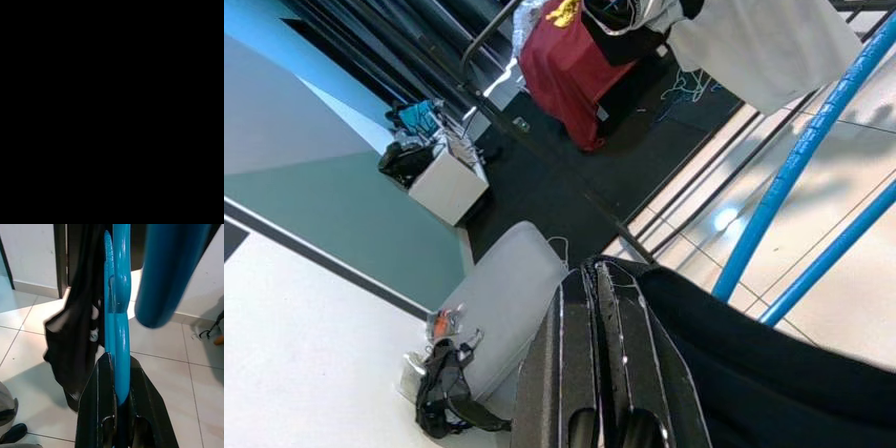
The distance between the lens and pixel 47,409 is 35.6 inches.
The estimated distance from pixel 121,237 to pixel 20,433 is 37.5 inches.
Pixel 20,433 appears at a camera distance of 31.5 inches.
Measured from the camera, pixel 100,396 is 2.6 inches away.
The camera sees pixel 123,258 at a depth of 2.8 inches.
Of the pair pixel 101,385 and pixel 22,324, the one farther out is pixel 22,324.
